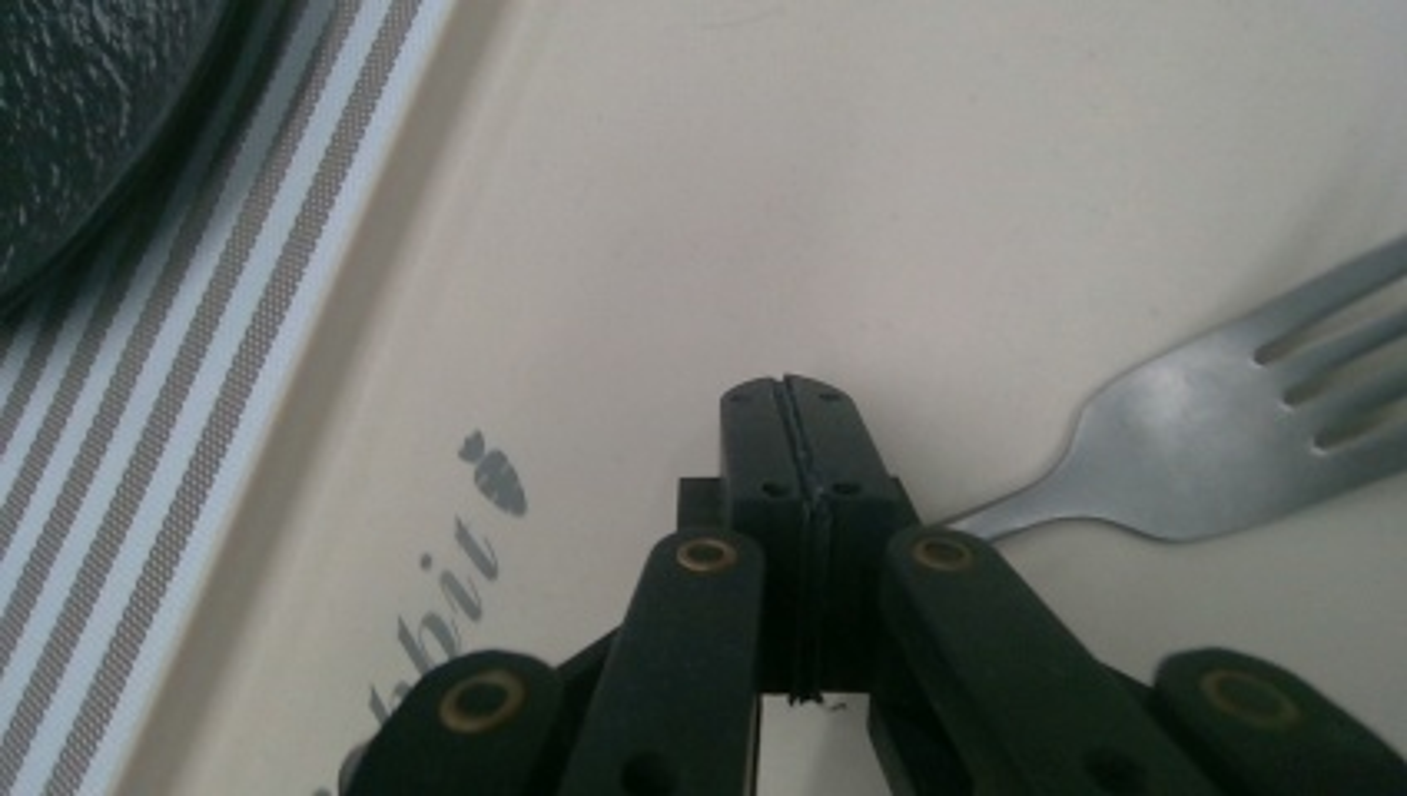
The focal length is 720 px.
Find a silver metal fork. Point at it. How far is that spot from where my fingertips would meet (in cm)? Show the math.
Where the fingertips would meet: pixel (766, 444), depth ≈ 11.4 cm
Silver metal fork: pixel (1232, 419), depth ≈ 9.2 cm
Ahead = object depth - fingertip depth = 9.2 - 11.4 = -2.2 cm
Right of the fingertips ≈ 5.8 cm
Down from the fingertips ≈ -0.5 cm
Total distance = √(ahead² + right² + down²) = √((-2.2)² + 5.8² + (-0.5)²) = 6.2 cm
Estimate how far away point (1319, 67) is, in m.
0.10
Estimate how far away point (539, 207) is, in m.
0.14
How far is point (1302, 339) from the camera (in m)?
0.09
